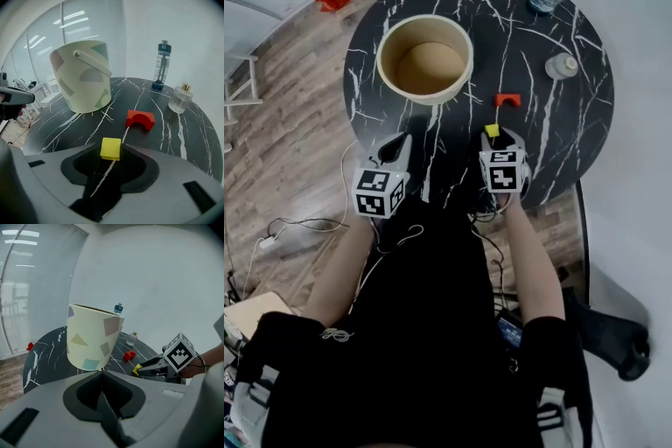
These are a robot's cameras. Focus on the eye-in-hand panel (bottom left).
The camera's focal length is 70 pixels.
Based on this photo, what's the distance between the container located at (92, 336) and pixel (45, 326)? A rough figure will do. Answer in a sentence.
The actual distance between the container located at (92, 336) and pixel (45, 326) is close to 128 cm.
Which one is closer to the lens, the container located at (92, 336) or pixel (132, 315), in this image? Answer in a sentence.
Of pixel (132, 315) and the container located at (92, 336), the one nearer the lens is the container located at (92, 336).
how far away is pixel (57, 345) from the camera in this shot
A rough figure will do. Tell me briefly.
The photo places pixel (57, 345) at a depth of 24 cm.
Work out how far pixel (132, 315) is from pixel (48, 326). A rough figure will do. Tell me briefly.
Pixel (132, 315) and pixel (48, 326) sit about 134 cm from each other.
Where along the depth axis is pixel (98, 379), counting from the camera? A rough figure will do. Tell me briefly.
The range from the camera to pixel (98, 379) is 9 cm.
